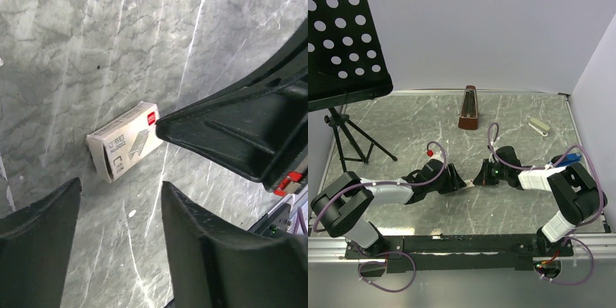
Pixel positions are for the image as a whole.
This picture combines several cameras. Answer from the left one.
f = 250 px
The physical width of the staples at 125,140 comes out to 3 centimeters.
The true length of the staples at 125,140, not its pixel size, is 5 centimeters.
